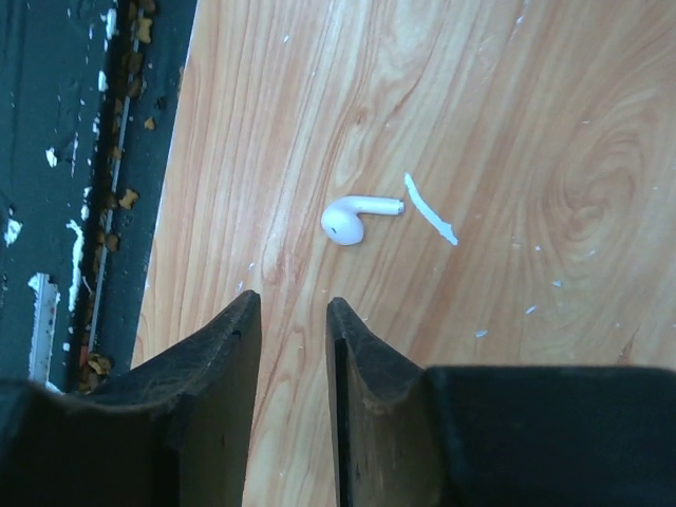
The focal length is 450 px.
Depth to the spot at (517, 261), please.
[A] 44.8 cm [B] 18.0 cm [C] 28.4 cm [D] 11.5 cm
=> [B]
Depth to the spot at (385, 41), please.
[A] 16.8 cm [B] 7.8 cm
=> [A]
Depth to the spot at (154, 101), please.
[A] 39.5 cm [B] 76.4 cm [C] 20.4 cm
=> [C]
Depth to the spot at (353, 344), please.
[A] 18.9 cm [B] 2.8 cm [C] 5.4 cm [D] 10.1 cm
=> [D]
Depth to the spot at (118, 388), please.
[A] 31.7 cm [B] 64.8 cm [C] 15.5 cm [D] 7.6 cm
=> [D]
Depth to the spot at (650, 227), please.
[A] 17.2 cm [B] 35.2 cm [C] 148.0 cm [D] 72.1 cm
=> [A]
